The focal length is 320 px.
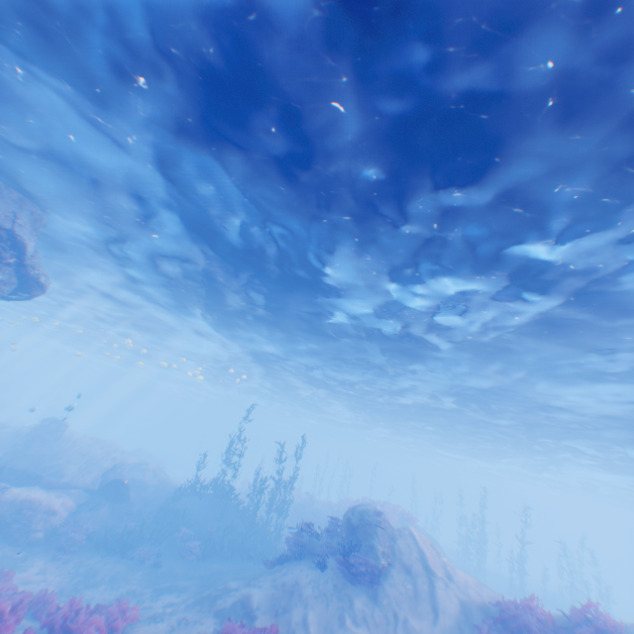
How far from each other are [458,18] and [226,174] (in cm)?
666

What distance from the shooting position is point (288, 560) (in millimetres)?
14148

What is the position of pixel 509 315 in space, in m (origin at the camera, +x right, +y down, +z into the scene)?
(7.41, -0.06, 12.19)

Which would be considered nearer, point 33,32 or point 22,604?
point 33,32

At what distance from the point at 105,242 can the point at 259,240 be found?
8.84m

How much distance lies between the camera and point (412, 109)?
6.54m

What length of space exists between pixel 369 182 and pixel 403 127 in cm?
170

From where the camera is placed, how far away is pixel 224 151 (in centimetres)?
873

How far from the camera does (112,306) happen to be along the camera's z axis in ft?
82.2

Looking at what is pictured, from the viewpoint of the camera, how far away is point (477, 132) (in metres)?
6.61

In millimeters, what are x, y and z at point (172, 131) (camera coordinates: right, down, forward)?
(-3900, -5026, 8578)

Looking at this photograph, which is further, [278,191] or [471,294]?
[471,294]

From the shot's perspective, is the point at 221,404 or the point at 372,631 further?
the point at 221,404

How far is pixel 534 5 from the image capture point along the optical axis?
15.8 feet

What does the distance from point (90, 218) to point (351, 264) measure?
11.5 m

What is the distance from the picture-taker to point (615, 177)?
6711mm

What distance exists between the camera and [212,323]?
2236 centimetres

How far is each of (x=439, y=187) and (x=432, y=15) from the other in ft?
11.5

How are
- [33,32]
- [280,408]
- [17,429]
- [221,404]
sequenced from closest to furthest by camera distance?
[33,32], [17,429], [280,408], [221,404]

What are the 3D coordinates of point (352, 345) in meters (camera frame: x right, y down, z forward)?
(2.13, 1.71, 19.17)

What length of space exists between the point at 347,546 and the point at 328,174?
13.1 metres

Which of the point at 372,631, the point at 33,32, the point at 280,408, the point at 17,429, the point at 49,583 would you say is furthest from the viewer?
the point at 280,408

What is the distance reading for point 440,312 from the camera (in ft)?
43.6
